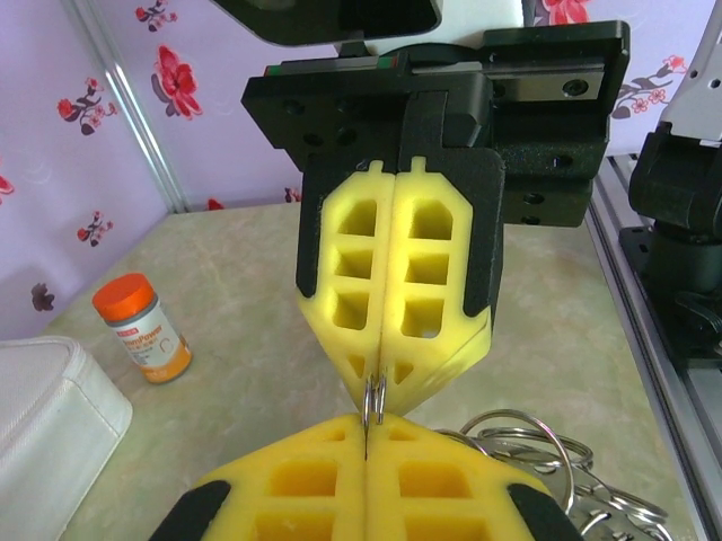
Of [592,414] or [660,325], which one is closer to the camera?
[592,414]

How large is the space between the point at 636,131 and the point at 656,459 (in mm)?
513

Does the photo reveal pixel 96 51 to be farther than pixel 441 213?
Yes

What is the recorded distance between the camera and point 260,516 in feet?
0.192

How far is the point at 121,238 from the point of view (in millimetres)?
765

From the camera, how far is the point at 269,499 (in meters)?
0.061

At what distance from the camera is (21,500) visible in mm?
309

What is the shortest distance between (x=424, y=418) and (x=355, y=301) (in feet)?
0.891

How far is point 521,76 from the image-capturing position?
0.373 feet

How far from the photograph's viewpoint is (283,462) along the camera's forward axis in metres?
0.071

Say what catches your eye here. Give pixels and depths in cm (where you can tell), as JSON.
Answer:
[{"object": "orange cap", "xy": [123, 298], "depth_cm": 40.3}, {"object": "white square case", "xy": [46, 418], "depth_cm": 33.3}, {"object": "keyring", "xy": [377, 398]}]

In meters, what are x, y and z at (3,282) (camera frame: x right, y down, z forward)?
(-0.474, 0.016, 0.583)

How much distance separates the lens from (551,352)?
0.386 metres

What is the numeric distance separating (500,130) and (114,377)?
1.634 feet

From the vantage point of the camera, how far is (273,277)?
0.585 metres

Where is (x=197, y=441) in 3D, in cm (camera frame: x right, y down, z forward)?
(-14.4, 15.1, 38.8)

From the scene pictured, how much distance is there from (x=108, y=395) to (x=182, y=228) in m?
0.441

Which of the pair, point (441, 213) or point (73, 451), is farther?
point (73, 451)
